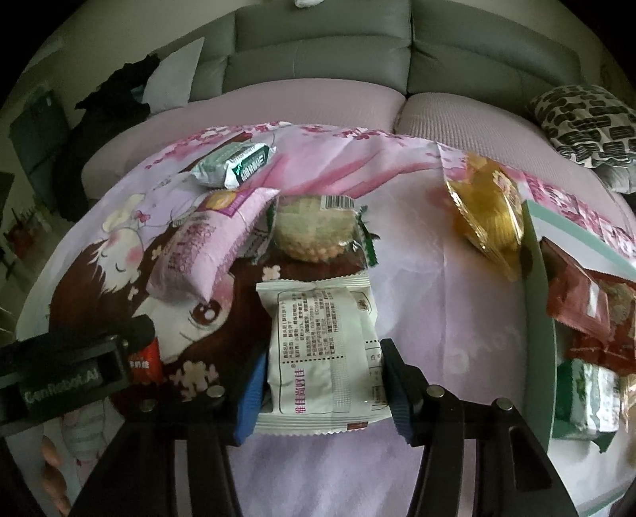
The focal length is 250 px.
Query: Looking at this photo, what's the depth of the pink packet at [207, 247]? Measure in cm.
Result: 12.9
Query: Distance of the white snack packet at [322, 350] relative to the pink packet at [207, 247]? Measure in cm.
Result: 8.7
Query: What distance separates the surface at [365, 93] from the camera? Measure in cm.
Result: 49.8
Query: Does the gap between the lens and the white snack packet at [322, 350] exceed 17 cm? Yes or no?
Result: no
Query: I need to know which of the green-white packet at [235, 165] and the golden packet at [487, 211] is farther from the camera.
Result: green-white packet
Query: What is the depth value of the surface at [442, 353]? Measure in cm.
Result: 11.2
